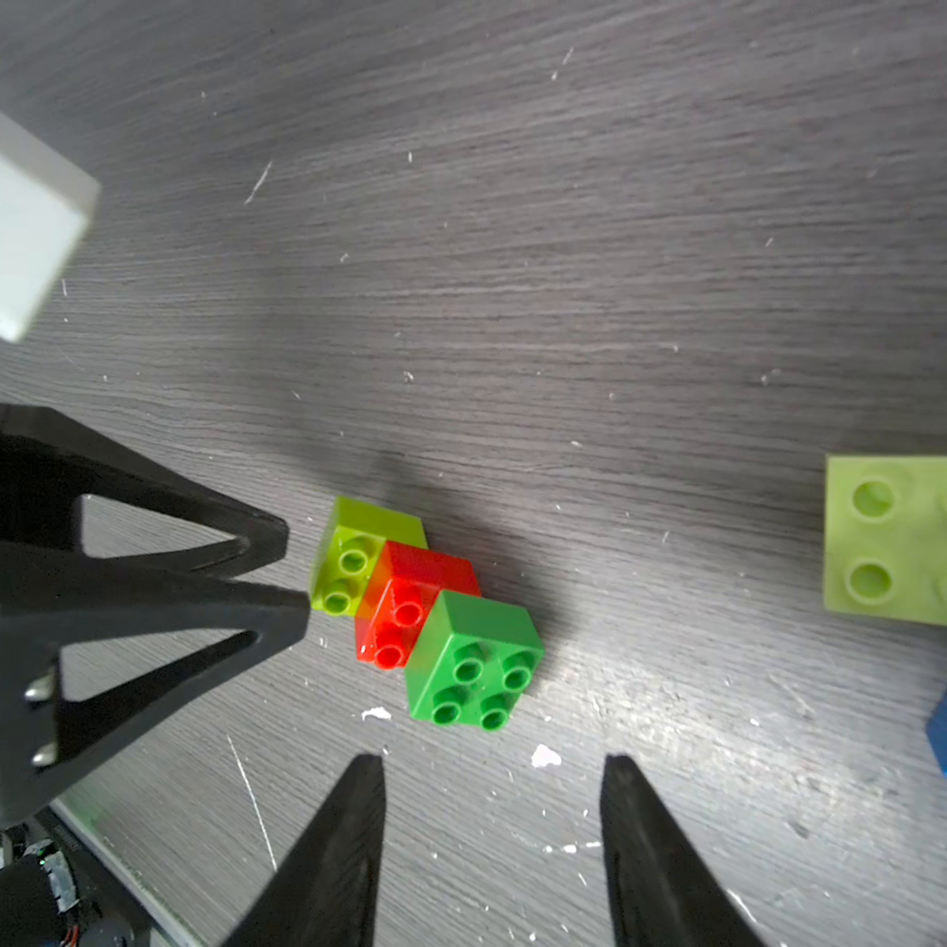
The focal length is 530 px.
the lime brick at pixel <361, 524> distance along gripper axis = 8 cm.
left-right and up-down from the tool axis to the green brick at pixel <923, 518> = Right: 8 cm; up: 3 cm.
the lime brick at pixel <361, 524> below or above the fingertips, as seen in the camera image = Above.
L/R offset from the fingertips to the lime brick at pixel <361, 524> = Left: 5 cm.
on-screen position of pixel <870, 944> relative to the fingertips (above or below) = Below.
